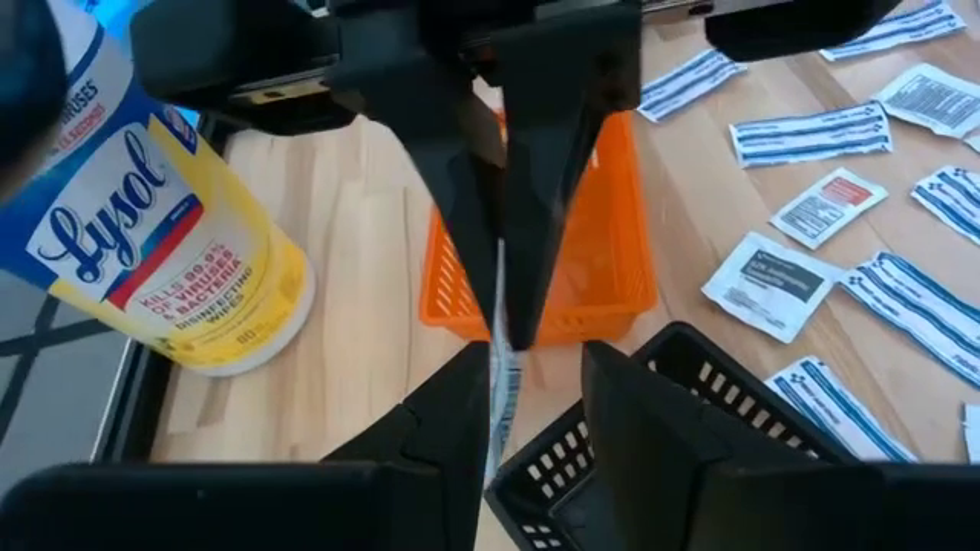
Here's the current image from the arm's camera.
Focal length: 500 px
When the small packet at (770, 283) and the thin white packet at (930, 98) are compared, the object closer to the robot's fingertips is the small packet.
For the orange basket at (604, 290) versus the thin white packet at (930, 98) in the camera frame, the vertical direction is down.
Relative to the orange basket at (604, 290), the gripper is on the left.
